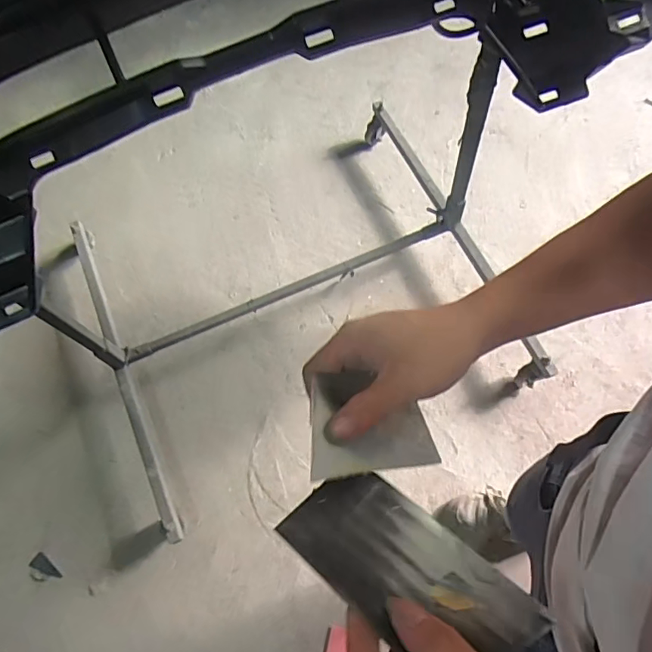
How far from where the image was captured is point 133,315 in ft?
4.799

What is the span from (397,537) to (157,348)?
45.91 inches

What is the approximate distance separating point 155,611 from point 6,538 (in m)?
0.448

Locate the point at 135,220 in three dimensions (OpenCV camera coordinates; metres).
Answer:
(-0.594, -0.329, 1.556)

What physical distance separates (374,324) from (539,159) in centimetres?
151.3

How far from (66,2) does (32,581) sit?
1.348 m

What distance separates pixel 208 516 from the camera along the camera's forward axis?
1261 millimetres

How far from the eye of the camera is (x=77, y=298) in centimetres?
145.6

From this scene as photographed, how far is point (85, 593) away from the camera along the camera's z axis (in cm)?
123.0

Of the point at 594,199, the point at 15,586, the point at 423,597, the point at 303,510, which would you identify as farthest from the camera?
the point at 594,199

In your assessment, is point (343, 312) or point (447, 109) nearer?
point (343, 312)

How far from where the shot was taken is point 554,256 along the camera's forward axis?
1.158 feet

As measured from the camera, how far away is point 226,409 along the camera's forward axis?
4.471 ft

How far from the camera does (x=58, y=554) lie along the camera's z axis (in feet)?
4.183

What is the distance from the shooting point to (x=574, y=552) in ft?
1.258

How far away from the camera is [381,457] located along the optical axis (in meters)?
0.335

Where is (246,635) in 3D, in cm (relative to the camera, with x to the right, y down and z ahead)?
(-18.7, 72.5, 116.6)

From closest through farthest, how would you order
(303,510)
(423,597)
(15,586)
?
1. (423,597)
2. (303,510)
3. (15,586)

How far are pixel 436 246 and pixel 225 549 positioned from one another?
3.346ft

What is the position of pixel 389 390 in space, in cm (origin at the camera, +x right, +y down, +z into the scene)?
(4.1, 4.2, 32.2)

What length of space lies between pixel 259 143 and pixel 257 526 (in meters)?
1.172

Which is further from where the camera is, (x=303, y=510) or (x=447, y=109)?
(x=447, y=109)

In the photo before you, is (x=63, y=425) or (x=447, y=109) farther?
(x=447, y=109)
